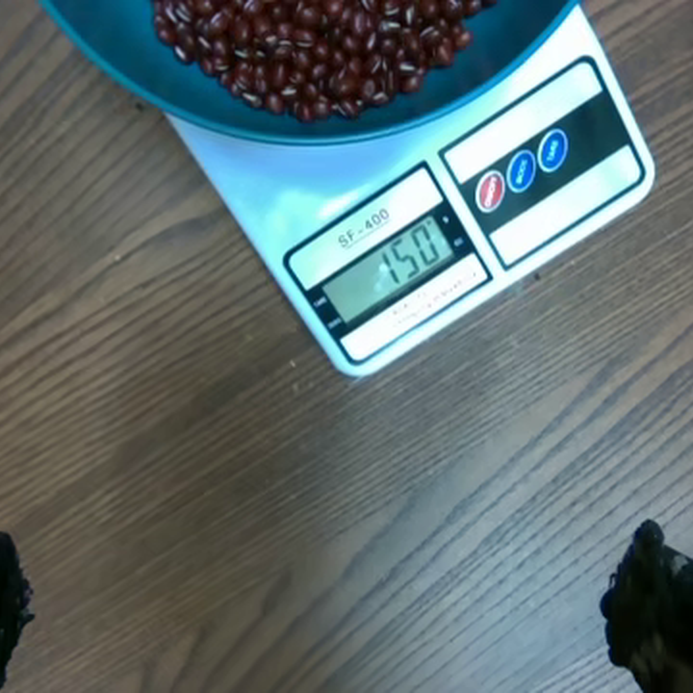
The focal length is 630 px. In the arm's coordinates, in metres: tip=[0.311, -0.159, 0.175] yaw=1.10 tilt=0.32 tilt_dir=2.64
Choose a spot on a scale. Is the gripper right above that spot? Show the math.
Scale: at (401, 222)
Where the gripper would land: (323, 366)
Error right in the picture ≈ 0.030 m
Error up in the picture ≈ 0.061 m
Picture right, in the arm's axes = (cos(yaw), sin(yaw)) = (cos(1.10), sin(1.10)) = (0.454, 0.891)
Picture up, in the arm's axes = (-sin(yaw), cos(yaw)) = (-0.891, 0.454)
Move = error right × picture right + error up × picture up = 0.030 × (0.454, 0.891) + 0.061 × (-0.891, 0.454) = (-0.041, 0.054) m
New position = tip + move = (0.311, -0.159) + (-0.041, 0.054) = (0.270, -0.105) m
Length of the move = √((-0.041)² + 0.054²) = 0.068 m
Lined up (within 0.02 m)? 0.068 ≥ 0.02, so no
